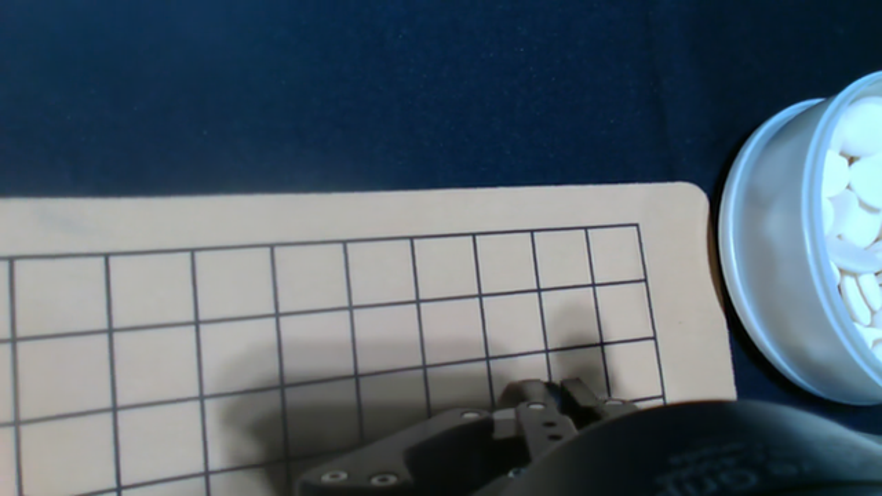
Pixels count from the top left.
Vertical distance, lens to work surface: 21.0 cm.
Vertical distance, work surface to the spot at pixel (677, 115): 0.0 cm.
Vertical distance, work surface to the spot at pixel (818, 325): 4.3 cm.
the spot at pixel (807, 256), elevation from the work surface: 4.9 cm.
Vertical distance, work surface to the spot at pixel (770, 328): 2.0 cm.
